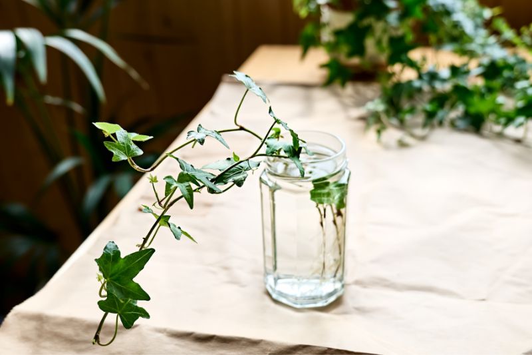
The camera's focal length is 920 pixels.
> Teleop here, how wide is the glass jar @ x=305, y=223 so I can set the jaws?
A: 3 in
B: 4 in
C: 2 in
A: 3 in
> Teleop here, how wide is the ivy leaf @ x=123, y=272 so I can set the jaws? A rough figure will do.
2 in
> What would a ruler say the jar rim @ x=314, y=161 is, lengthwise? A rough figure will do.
3 in
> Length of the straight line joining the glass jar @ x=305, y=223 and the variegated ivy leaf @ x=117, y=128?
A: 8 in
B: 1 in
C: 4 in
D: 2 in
A: 8 in
